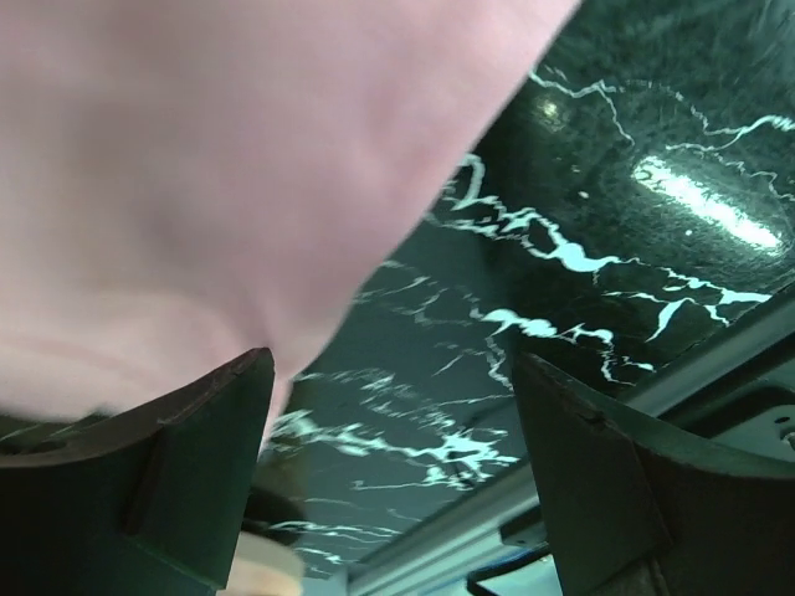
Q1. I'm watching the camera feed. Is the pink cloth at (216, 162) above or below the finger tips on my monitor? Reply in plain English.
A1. In the photo, the pink cloth at (216, 162) is above the finger tips.

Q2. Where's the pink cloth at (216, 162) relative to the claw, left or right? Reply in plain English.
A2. The side of the gripper that the pink cloth at (216, 162) is on is the left.

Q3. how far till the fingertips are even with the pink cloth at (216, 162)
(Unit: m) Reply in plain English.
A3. In the pointing direction, the distance still to close between the jaws and the pink cloth at (216, 162) is 0.024m.

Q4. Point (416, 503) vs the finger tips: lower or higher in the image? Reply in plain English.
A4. In the image, point (416, 503) appears lower than the finger tips.

